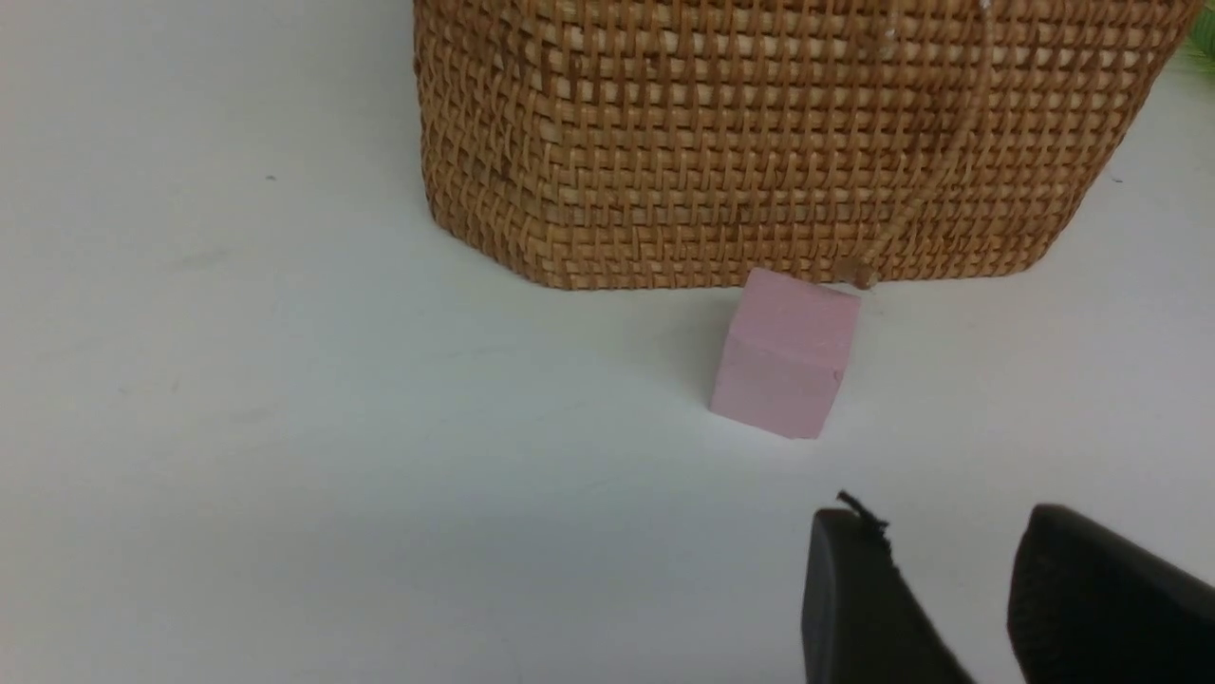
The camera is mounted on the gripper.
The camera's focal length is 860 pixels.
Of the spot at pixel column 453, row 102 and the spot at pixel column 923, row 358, the spot at pixel column 923, row 358 is lower.
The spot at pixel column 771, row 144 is 2.4 inches above the table.
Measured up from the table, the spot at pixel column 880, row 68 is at 3.4 inches.
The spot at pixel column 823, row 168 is 2.1 inches above the table.
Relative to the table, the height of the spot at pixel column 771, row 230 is 1.1 inches.
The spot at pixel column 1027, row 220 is 1.1 inches above the table.
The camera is 8.0 inches above the table.
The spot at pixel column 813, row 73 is 3.4 inches above the table.
